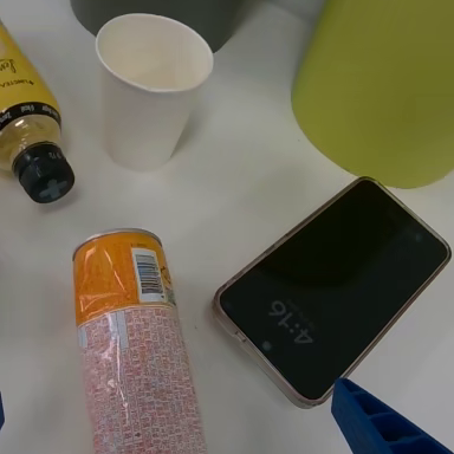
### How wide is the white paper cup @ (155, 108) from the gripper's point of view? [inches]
The real width of the white paper cup @ (155, 108) is roughly 2.3 in.

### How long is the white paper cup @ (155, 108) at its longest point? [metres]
The estimated length of the white paper cup @ (155, 108) is 0.099 m.

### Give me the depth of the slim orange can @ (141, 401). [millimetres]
The estimated depth of the slim orange can @ (141, 401) from the camera is 204 mm.

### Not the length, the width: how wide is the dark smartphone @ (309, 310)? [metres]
The span of the dark smartphone @ (309, 310) from edge to edge is 0.078 m.

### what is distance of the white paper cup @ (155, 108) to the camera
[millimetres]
From where the picture was taken, the white paper cup @ (155, 108) is about 275 mm away.

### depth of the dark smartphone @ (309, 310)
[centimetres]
Along the camera's viewing axis, the dark smartphone @ (309, 310) is 25.8 cm out.

